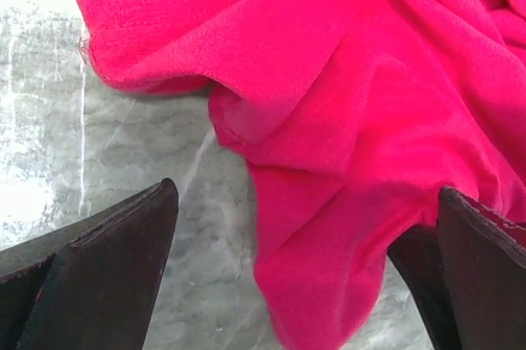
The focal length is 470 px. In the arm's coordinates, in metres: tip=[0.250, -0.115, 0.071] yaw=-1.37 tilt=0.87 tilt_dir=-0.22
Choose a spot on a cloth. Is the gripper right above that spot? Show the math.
Cloth: pixel (410, 23)
Where the gripper would land: (254, 169)
Offset right in the image ≈ 0.069 m
Offset up in the image ≈ 0.064 m
Image right, in the arm's axes = (cos(yaw), sin(yaw)) = (cos(-1.37), sin(-1.37)) = (0.199, -0.980)
Image up, in the arm's axes = (-sin(yaw), cos(yaw)) = (0.980, 0.199)
Move = offset right × image right + offset up × image up = 0.069 × (0.199, -0.980) + 0.064 × (0.980, 0.199) = (0.076, -0.055) m
Target = tip + move = (0.250, -0.115) + (0.076, -0.055) = (0.326, -0.170) m
Distance to move = √(0.076² + (-0.055)²) = 0.094 m
Lined up (within 0.02 m)? 0.094 ≥ 0.02, so no
